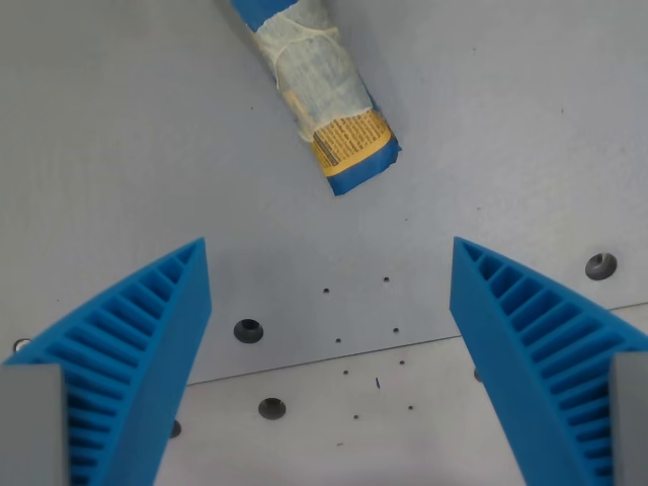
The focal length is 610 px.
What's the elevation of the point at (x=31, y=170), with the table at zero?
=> 0cm
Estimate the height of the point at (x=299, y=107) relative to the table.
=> 2cm
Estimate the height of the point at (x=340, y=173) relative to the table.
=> 2cm
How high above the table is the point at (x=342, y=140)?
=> 2cm
